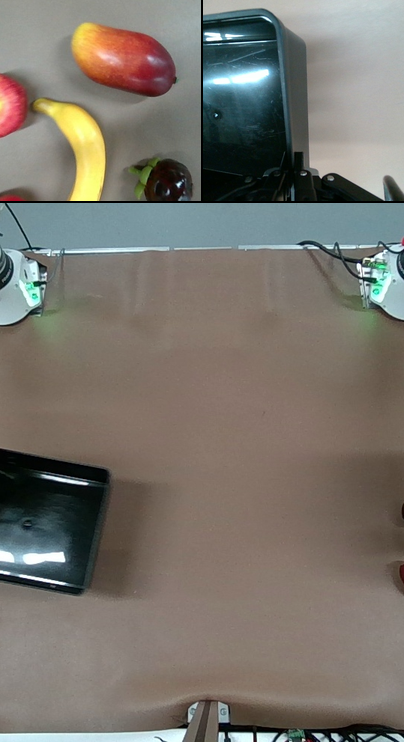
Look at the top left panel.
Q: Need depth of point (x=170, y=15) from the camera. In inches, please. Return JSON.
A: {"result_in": 13.7}
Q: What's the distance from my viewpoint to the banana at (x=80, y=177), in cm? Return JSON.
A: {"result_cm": 30.9}
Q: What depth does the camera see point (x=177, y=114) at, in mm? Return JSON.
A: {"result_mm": 353}
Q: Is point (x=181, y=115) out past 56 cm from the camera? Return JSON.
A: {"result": false}
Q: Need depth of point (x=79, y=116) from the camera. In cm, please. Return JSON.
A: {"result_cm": 31.4}
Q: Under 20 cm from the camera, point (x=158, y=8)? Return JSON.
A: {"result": false}
